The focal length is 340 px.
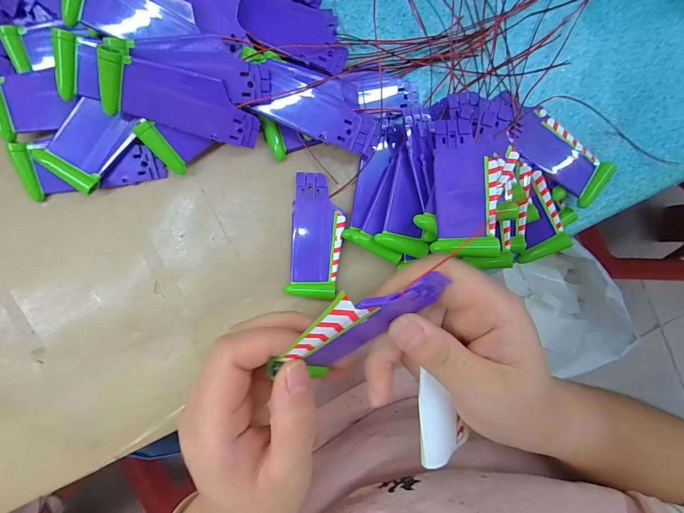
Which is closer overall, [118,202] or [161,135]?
[161,135]

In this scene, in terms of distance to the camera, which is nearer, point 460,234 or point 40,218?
point 460,234

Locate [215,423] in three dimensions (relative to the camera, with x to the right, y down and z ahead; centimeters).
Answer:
(-5.4, 7.1, 14.6)

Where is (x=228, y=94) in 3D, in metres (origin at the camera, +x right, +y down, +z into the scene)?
(-0.070, -0.100, 0.212)

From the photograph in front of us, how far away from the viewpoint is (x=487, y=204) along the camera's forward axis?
20.5cm

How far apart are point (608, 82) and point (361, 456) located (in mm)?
345

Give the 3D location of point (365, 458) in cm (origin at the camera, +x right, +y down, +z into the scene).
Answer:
(1.9, 15.7, 26.7)

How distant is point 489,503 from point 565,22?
1.076ft

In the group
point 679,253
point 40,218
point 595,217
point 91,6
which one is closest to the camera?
point 91,6

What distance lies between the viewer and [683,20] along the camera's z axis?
259mm

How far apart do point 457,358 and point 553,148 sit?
0.185 metres

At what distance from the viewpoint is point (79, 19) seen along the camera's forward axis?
0.645 feet

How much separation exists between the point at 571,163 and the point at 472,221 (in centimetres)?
11.1

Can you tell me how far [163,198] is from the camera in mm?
245

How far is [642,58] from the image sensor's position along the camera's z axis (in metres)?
0.261

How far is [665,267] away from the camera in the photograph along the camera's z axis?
28.62 inches

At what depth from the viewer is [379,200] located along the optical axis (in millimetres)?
241

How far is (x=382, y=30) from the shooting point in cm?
24.8

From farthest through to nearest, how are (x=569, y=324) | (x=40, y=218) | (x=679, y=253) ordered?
1. (x=679, y=253)
2. (x=569, y=324)
3. (x=40, y=218)

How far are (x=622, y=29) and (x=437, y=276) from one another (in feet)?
0.890

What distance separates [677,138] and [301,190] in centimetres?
29.3

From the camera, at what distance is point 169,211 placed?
0.246m

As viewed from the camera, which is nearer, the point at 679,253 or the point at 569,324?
the point at 569,324
